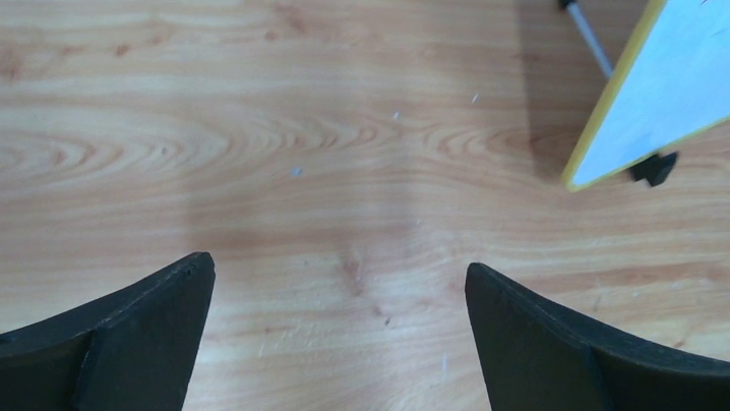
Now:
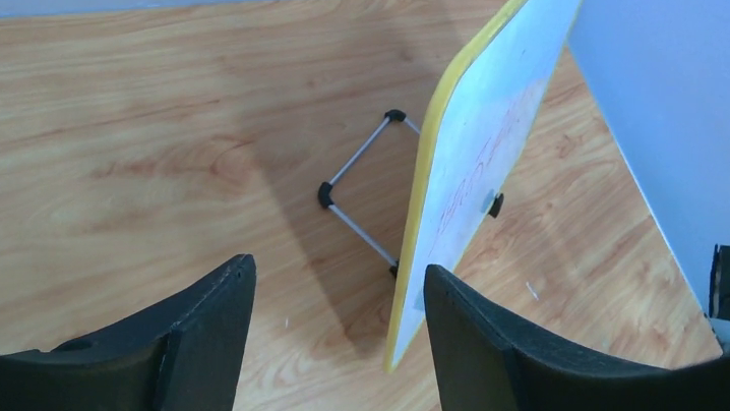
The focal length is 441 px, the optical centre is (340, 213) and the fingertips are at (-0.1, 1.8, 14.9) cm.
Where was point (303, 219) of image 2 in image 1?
[534, 8]
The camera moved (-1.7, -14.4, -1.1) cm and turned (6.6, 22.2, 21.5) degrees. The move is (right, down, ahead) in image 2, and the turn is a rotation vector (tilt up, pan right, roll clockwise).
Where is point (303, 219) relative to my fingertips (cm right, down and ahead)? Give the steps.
Match in image 1: (534, 8)
Lens distortion: small
Without the rotation = (534, 8) rotated by (-6.6, -22.2, -21.5) degrees = (282, 55)
Shift in y = 55 - 219 = -164 px
Pixels from centre = 55 - 213 = -158 px
Depth = (focal length · move down - pixels from centre · move ahead) / shift = (441 · (-14.4) - (-158) · (-1.1)) / (-164) = (-6350.4 - 173.8) / (-164) = -6524.2 / (-164) = 39.8 cm
Right of the camera = (x - centre x) · depth / focal length = (303 - 340) · 39.8 / 441 = -3.3 cm
Down from the camera = (y - centre y) · depth / focal length = (219 - 213) · 39.8 / 441 = 0.5 cm
Offset = (right, down, depth) - fingertips = (-3.3, 0.5, 39.8) - (-0.1, 1.8, 14.9) = (-3.2, -1.3, 24.9) cm
Between the fingers? no
